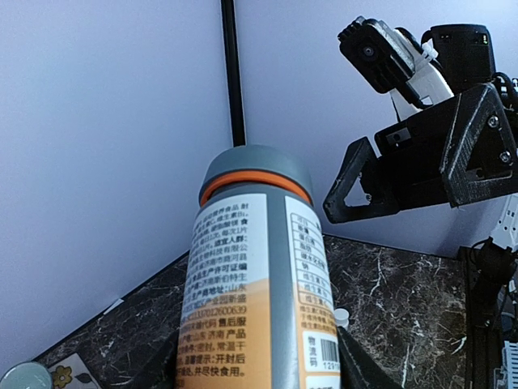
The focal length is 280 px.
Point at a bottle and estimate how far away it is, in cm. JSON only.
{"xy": [257, 327], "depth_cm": 6.7}
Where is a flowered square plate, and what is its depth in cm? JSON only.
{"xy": [70, 374], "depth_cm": 35.5}
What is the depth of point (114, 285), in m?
0.585
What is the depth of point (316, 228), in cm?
9.8
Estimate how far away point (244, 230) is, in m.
0.086
